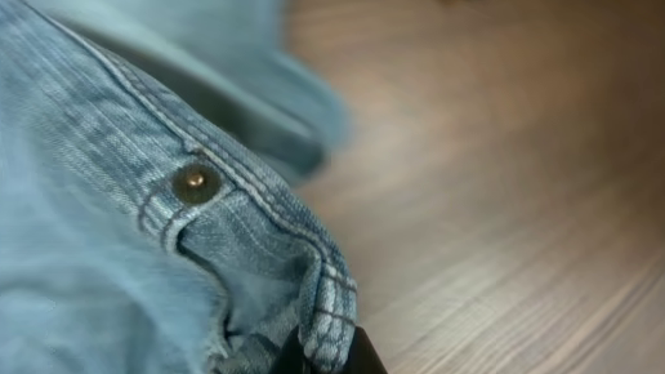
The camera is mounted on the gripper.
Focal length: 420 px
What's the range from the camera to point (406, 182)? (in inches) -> Roughly 13.5 inches from the viewpoint.
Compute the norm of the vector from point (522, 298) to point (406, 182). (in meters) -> Looks like 0.172 meters.
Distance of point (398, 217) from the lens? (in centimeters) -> Somewhere near 33.6 centimeters.
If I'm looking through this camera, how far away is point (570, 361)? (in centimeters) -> Close to 41.9 centimeters.
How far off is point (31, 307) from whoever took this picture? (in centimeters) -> Maybe 20.1 centimeters.
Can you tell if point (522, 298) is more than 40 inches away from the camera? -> Nope.
